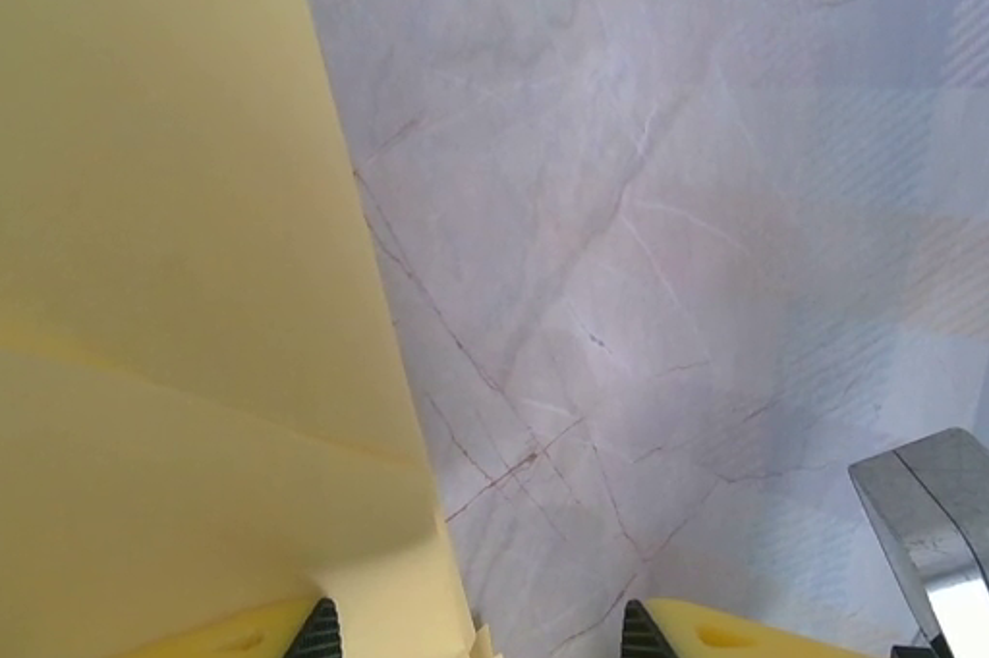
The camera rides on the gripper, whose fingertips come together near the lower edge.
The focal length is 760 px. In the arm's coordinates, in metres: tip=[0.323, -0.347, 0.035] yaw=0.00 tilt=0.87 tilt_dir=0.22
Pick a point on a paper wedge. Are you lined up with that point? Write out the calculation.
Paper wedge: at (97, 369)
Where the gripper would land if lowered vertically: (388, 589)
Offset right in the picture ≈ -0.033 m
Offset up in the picture ≈ 0.040 m
Picture right, in the arm's axes = (cos(yaw), sin(yaw)) = (cos(0.00), sin(0.00)) = (1.000, 0.000)
Picture up, in the arm's axes = (-sin(yaw), cos(yaw)) = (0.000, 1.000)
Move = offset right × picture right + offset up × picture up = -0.033 × (1.000, 0.000) + 0.040 × (0.000, 1.000) = (-0.033, 0.040) m
Goal = tip + move = (0.323, -0.347) + (-0.033, 0.040) = (0.290, -0.307) m
Distance to move = √((-0.033)² + 0.040²) = 0.052 m
Lined up (within 0.02 m)? 0.052 ≥ 0.02, so no
